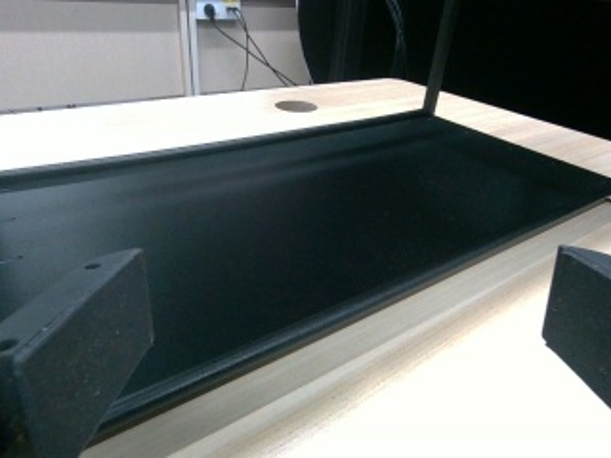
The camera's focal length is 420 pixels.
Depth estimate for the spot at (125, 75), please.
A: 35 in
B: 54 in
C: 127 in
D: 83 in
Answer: B: 54 in
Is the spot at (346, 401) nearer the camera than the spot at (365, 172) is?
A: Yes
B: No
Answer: A: Yes
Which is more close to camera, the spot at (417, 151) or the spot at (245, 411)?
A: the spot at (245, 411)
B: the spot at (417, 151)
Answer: A: the spot at (245, 411)
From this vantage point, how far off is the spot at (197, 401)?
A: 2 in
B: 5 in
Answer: B: 5 in
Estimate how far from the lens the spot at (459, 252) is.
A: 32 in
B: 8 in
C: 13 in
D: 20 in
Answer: B: 8 in
